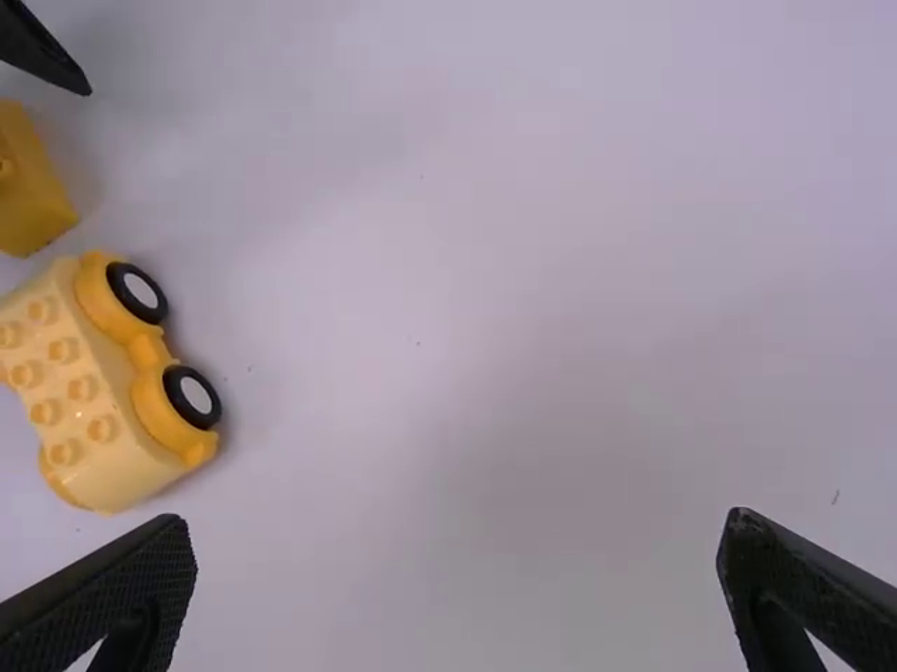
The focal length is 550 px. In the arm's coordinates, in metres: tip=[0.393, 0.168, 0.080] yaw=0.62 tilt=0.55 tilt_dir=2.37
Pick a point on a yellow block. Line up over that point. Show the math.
Yellow block: at (38, 213)
Spot straight below the gripper: (488, 461)
Error right in the picture ≈ -0.184 m
Error up in the picture ≈ 0.101 m
Picture right, in the arm's axes = (cos(yaw), sin(yaw)) = (cos(0.62), sin(0.62)) = (0.814, 0.581)
Picture up, in the arm's axes = (-sin(yaw), cos(yaw)) = (-0.581, 0.814)
Move = error right * picture right + error up * picture up = -0.184 * (0.814, 0.581) + 0.101 * (-0.581, 0.814) = (-0.208, -0.025) m
Target = tip + move = (0.393, 0.168) + (-0.208, -0.025) = (0.185, 0.143) m
Length of the move = sqrt((-0.208)^2 + (-0.025)^2) = 0.209 m
Lined up already (within 0.02 m)? 0.209 >= 0.02, so no
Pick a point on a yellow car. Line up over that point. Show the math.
Yellow car: at (122, 416)
Spot straight below the gripper: (488, 461)
Error right in the picture ≈ -0.123 m
Error up in the picture ≈ 0.018 m
Picture right, in the arm's axes = (cos(yaw), sin(yaw)) = (cos(0.62), sin(0.62)) = (0.814, 0.581)
Picture up, in the arm's axes = (-sin(yaw), cos(yaw)) = (-0.581, 0.814)
Move = error right * picture right + error up * picture up = -0.123 * (0.814, 0.581) + 0.018 * (-0.581, 0.814) = (-0.111, -0.057) m
Target = tip + move = (0.393, 0.168) + (-0.111, -0.057) = (0.282, 0.111) m
Length of the move = sqrt((-0.111)^2 + (-0.057)^2) = 0.125 m
Lined up already (within 0.02 m)? 0.125 >= 0.02, so no
